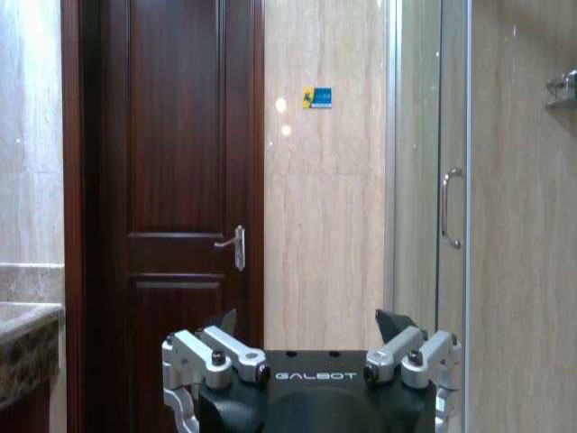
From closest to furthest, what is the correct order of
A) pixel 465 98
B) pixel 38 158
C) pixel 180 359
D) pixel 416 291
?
1. pixel 180 359
2. pixel 465 98
3. pixel 416 291
4. pixel 38 158

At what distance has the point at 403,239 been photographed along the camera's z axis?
1144mm

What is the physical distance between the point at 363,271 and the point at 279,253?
1.156ft

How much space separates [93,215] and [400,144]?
1.30 metres

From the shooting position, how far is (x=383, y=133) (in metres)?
1.20

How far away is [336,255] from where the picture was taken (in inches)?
47.21

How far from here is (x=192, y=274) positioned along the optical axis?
4.234 feet

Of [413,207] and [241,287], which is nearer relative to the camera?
[413,207]

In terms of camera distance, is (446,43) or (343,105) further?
(343,105)

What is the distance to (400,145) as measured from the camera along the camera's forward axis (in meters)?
1.16

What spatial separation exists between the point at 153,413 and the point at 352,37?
1.49 m

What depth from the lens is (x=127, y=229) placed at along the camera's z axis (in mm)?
1284

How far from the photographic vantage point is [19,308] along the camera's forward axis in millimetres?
1115

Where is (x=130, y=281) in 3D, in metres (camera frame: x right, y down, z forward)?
(-0.711, 0.201, 1.286)

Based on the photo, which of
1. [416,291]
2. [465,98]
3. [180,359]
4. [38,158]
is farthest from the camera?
[38,158]

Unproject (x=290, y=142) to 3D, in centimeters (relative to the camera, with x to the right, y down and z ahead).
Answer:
(-0.2, -24.2, 119.6)

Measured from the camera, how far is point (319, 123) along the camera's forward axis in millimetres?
1197

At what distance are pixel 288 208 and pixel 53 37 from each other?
1.09 metres

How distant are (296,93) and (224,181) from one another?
0.42m

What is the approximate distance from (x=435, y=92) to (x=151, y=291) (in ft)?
4.06

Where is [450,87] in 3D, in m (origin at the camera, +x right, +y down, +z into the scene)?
(0.422, -0.267, 0.773)

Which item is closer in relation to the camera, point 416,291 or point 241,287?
point 416,291

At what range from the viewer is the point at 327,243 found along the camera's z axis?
1.20 meters
